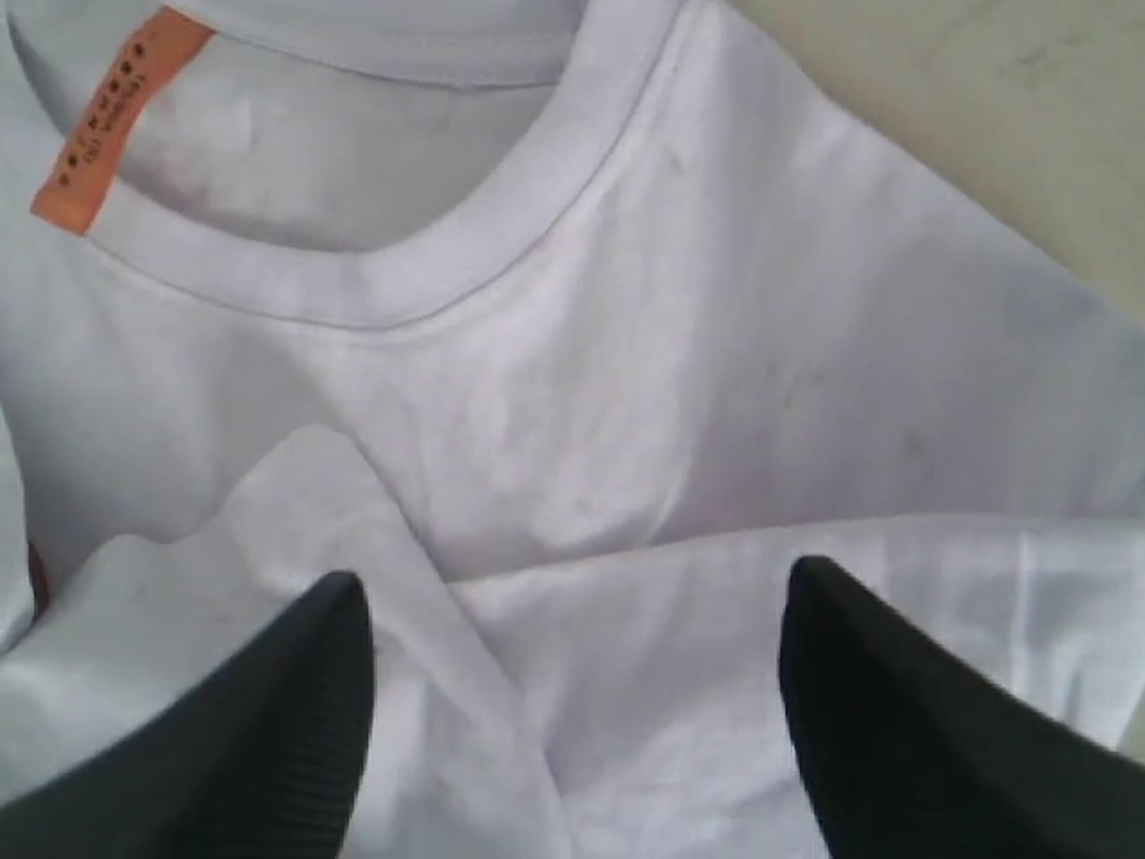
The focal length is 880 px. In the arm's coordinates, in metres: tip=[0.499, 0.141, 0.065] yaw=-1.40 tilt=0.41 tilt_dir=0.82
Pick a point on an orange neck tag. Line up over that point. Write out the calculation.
Orange neck tag: pixel (149, 76)
Where the gripper would land: (657, 542)
Gap right in the image ≈ -0.114 m
Gap up in the image ≈ 0.100 m
Image right, in the arm's axes = (cos(yaw), sin(yaw)) = (cos(-1.40), sin(-1.40)) = (0.170, -0.985)
Image up, in the arm's axes = (-sin(yaw), cos(yaw)) = (0.985, 0.170)
Move = gap right · image right + gap up · image up = -0.114 · (0.170, -0.985) + 0.100 · (0.985, 0.170) = (0.079, 0.129) m
Target = tip + move = (0.499, 0.141) + (0.079, 0.129) = (0.578, 0.270) m
Length of the move = √(0.079² + 0.129²) = 0.151 m
Lined up before moving (within 0.02 m)? 0.151 ≥ 0.02, so no
